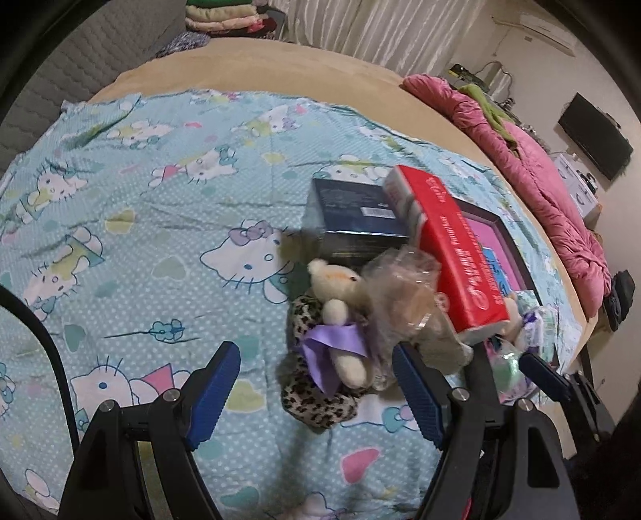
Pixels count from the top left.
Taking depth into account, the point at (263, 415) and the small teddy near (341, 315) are 9.3 cm apart.
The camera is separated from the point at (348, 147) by 37.6 cm.
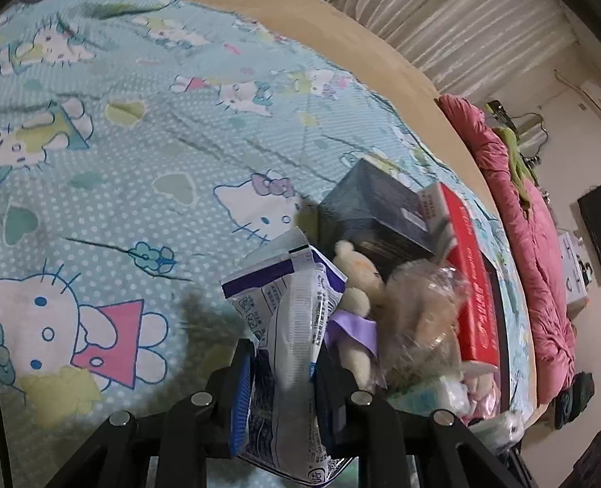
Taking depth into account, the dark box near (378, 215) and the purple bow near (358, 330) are 8.3 cm apart.
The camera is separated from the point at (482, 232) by 55.4 cm.
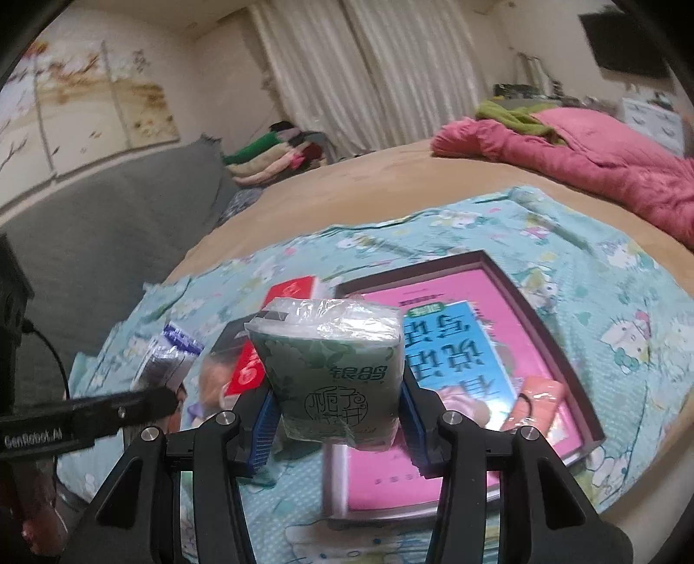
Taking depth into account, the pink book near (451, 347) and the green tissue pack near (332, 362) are 22.7 cm apart.
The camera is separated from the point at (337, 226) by 64.8 cm.
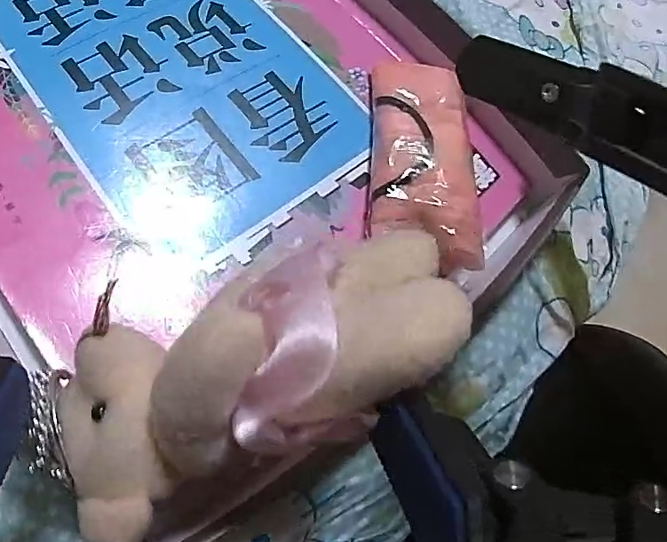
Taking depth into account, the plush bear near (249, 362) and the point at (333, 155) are 12.8 cm apart.
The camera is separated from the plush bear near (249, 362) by 10.5 cm.
